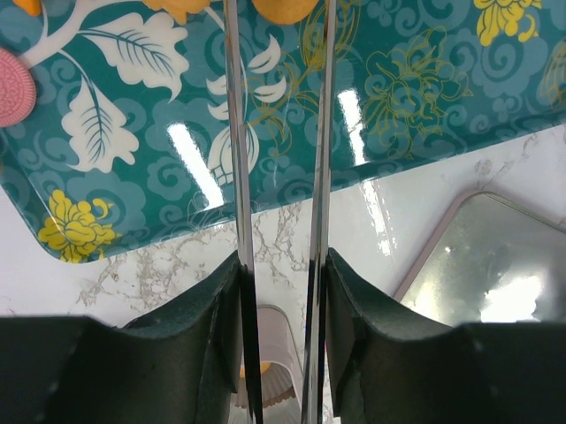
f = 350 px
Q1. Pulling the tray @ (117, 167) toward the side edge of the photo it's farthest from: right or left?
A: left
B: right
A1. B

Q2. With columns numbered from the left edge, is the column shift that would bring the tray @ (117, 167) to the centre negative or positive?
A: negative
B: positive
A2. B

